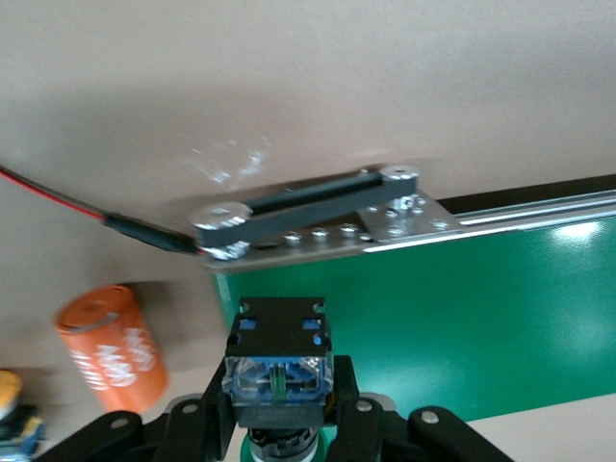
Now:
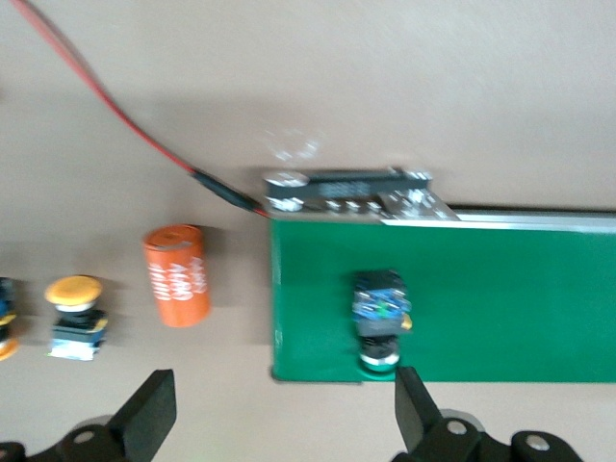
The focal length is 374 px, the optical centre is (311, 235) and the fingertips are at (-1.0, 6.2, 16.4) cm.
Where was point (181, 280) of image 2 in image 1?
[116, 362]
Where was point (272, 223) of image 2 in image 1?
[214, 279]
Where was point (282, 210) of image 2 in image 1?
[223, 259]
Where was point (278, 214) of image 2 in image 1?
[219, 266]
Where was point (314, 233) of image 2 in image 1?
[270, 283]
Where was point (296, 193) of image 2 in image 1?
[239, 234]
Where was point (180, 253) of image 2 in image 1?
[106, 330]
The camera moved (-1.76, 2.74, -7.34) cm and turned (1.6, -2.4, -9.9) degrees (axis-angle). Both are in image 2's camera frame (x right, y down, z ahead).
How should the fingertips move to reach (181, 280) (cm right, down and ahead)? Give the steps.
In image 1: (116, 362)
Lens distortion: small
Corrected for the turn = (116, 362) rotated by (-1.6, 2.4, 9.9) degrees = (115, 337)
Disparity in x = 115 − 181 = -66 px
Pixels from centre = 115 − 311 = -196 px
Depth = (focal length × move right − pixels from centre × move ahead) ÷ disparity = (374 × (-1.76) − (-196) × (-7.34)) ÷ (-66) = (-658.24 − 1438.64) ÷ (-66) = -2096.88 ÷ (-66) = 31.8 cm
Right of the camera = (x − centre x) × depth ÷ focal length = (181 − 311) × 31.8 ÷ 374 = -11.1 cm
Down from the camera = (y − centre y) × depth ÷ focal length = (280 − 235) × 31.8 ÷ 374 = 3.8 cm
Offset = (right, down, depth) − fingertips = (-11.1, 3.8, 31.8) − (-1.0, 6.2, 16.4) = (-10.1, -2.4, 15.4) cm
Would closing now pinch that exact spot? no
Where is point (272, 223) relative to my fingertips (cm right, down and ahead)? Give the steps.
In image 1: (214, 279)
Lens distortion: small
Corrected for the turn = (214, 279) rotated by (-1.6, 2.4, 9.9) degrees = (223, 273)
Disparity in y = 273 − 223 = 50 px
Pixels from centre = 273 − 235 = 38 px
Depth = (focal length × move down − pixels from centre × move ahead) ÷ disparity = (374 × 2.74 − 38 × (-7.34)) ÷ 50 = (1024.76 − (-278.92)) ÷ 50 = 1303.68 ÷ 50 = 26.1 cm
Right of the camera = (x − centre x) × depth ÷ focal length = (272 − 311) × 26.1 ÷ 374 = -2.7 cm
Down from the camera = (y − centre y) × depth ÷ focal length = (223 − 235) × 26.1 ÷ 374 = -0.8 cm
Offset = (right, down, depth) − fingertips = (-2.7, -0.8, 26.1) − (-1.0, 6.2, 16.4) = (-1.7, -7.0, 9.7) cm
Would closing now pinch that exact spot? no
